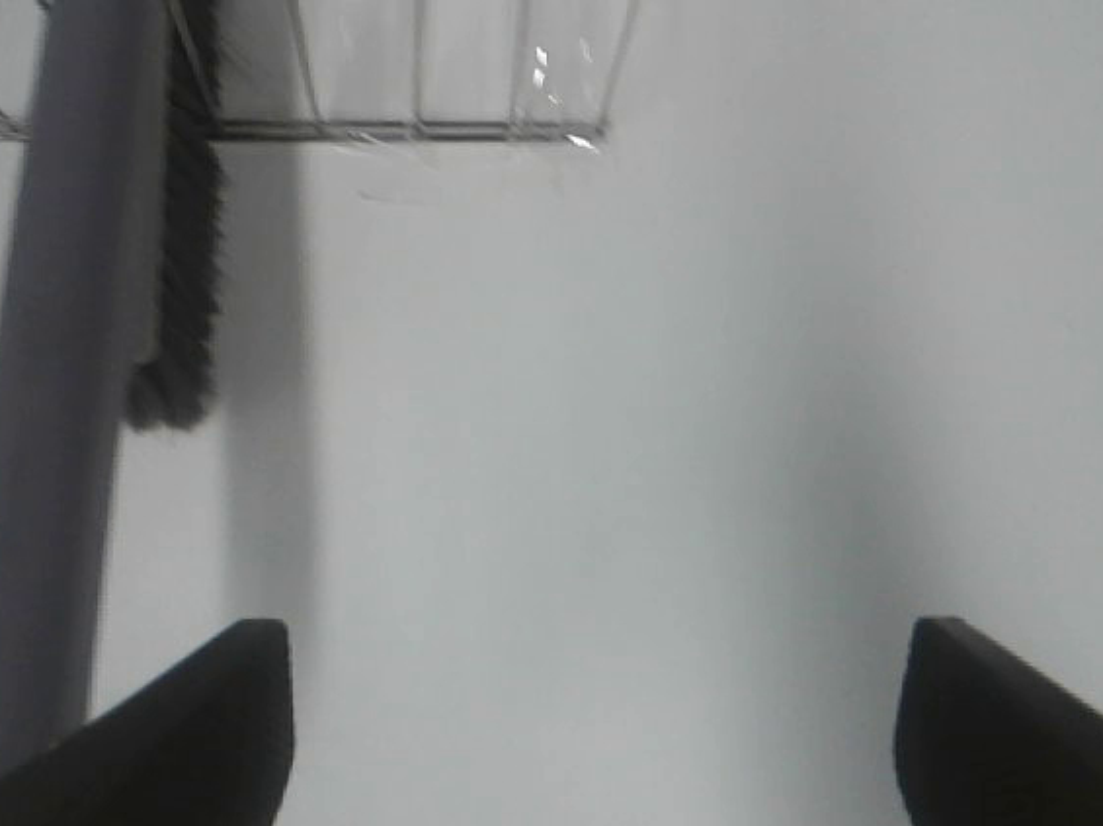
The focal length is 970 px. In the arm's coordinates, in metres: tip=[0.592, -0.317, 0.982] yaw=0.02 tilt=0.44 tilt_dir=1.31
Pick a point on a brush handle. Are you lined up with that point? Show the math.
Brush handle: pixel (81, 274)
Going straight down, the gripper lands at: (492, 556)
Offset right in the picture ≈ -0.107 m
Offset up in the picture ≈ 0.076 m
Picture right, in the arm's axes = (cos(yaw), sin(yaw)) = (cos(0.02), sin(0.02)) = (1.000, 0.020)
Picture up, in the arm's axes = (-sin(yaw), cos(yaw)) = (-0.020, 1.000)
Move = offset right × picture right + offset up × picture up = -0.107 × (1.000, 0.020) + 0.076 × (-0.020, 1.000) = (-0.109, 0.074) m
Goal = tip + move = (0.592, -0.317) + (-0.109, 0.074) = (0.483, -0.243) m
Distance to move = √((-0.109)² + 0.074²) = 0.132 m
Lined up (within 0.02 m)? 0.132 ≥ 0.02, so no
